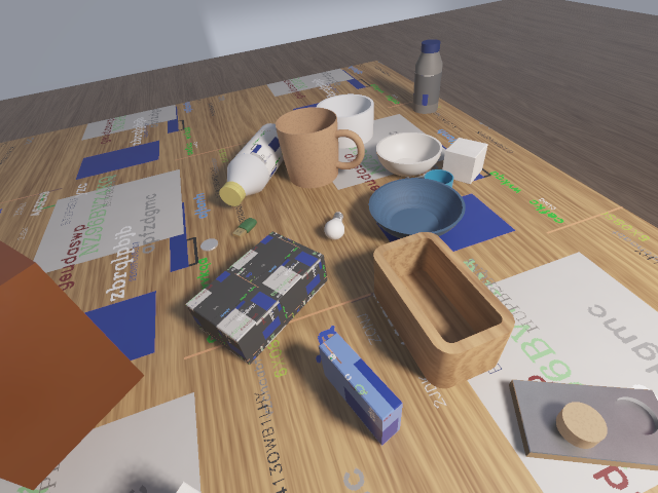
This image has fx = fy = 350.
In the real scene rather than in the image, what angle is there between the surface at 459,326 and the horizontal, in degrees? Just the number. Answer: 0
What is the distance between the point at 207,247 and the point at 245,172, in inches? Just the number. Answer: 4.3
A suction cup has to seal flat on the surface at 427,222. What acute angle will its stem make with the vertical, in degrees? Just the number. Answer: 0
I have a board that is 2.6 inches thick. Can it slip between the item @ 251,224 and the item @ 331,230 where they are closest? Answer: Yes
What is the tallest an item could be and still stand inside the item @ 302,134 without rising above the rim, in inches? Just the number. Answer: 3.1
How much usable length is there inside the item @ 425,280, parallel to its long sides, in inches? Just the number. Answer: 4.0
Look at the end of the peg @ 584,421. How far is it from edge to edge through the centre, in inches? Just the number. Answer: 1.0
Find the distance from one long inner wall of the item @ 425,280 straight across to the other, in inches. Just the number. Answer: 1.9
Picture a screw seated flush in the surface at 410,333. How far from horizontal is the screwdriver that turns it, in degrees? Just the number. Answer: 0
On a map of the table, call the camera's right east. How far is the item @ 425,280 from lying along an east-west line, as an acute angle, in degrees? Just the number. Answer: 69
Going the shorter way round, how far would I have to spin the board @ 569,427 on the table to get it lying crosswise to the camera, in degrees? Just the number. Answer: 7
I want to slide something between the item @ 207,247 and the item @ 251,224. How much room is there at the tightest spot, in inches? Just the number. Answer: 0.8
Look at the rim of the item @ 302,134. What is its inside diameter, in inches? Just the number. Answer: 3.1
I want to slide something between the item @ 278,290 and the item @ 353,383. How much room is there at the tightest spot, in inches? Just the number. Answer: 2.4
